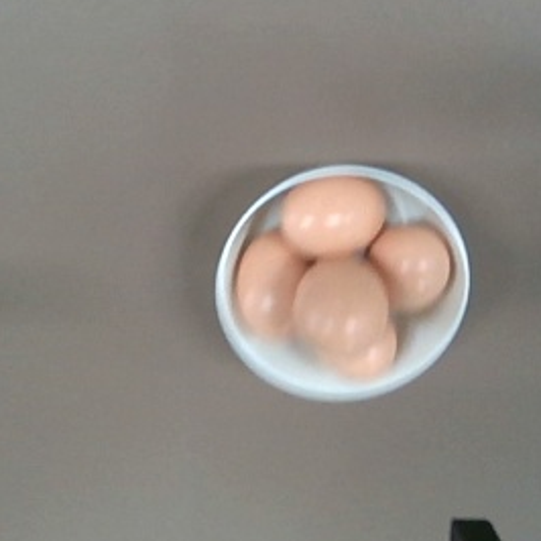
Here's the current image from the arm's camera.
> Please tell me the depth of the brown egg at (334, 216) as seen from the camera. Give it in cm. Reply in plain English.
It's 35.9 cm away.
> For the white bowl at (287, 367), is its width over 20 cm? Write 1 for yes and 0 for no.
0
> Planning a pinch grasp: is the brown egg at (334, 216) narrower than the 8 cm finger gap? Write 1 for yes and 0 for no.
1
> Checking: how far is the white bowl at (287, 367) from my camera right now? Give it in cm. Reply in plain English.
It's about 39.3 cm away.
